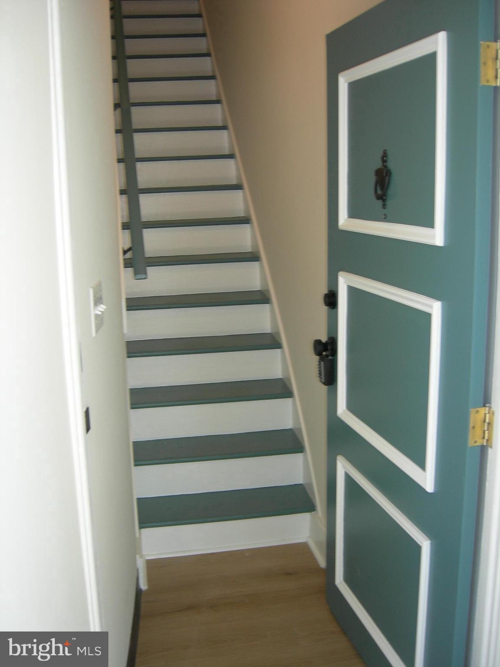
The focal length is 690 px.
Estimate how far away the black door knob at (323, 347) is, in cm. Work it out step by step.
Edges: (312, 347), (336, 347)
True span ≈ 8.1 cm
Apparent span = 336 − 312 = 24 px
Depth = focal length × true span / apparent span = 690 × 8.1 / 24 = 232.9 cm
